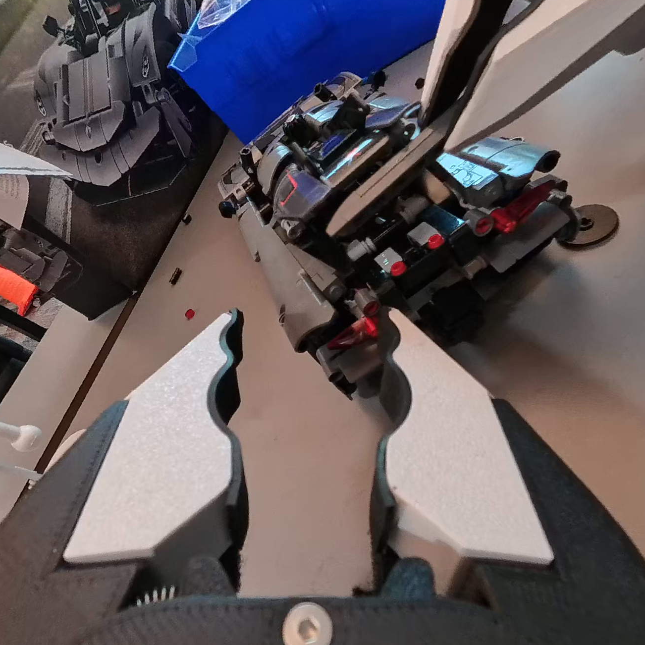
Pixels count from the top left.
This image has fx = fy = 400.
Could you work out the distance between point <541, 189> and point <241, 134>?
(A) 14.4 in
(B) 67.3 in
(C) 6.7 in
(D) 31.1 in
(A)
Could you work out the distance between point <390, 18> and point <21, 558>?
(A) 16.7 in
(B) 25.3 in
(A)
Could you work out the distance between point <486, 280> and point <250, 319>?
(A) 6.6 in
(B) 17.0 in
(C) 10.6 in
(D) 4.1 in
(A)
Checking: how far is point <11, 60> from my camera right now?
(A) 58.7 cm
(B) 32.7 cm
(B)
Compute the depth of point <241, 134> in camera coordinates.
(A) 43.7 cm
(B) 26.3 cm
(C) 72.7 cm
(A)
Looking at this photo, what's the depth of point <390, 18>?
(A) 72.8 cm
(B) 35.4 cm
(B)
